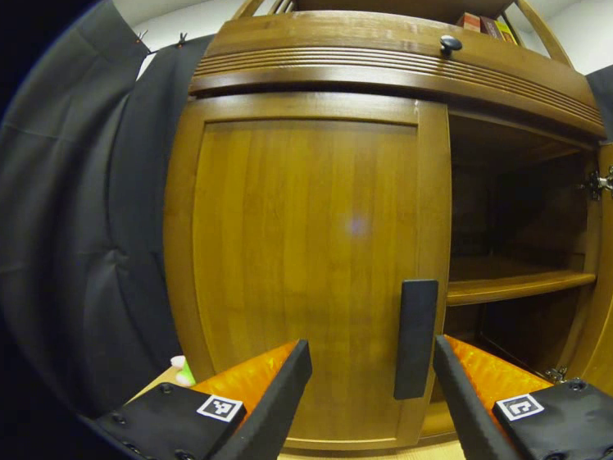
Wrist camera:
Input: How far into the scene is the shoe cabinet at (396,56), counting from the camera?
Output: 0.199m
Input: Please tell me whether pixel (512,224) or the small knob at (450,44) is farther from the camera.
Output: pixel (512,224)
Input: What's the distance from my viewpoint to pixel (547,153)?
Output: 0.257m
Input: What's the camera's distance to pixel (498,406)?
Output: 0.052m
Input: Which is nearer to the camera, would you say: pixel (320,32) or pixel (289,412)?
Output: pixel (289,412)
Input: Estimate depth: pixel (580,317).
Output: 0.202m
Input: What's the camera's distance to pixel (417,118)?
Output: 0.206m
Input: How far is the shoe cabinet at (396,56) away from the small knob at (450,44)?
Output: 0.065m
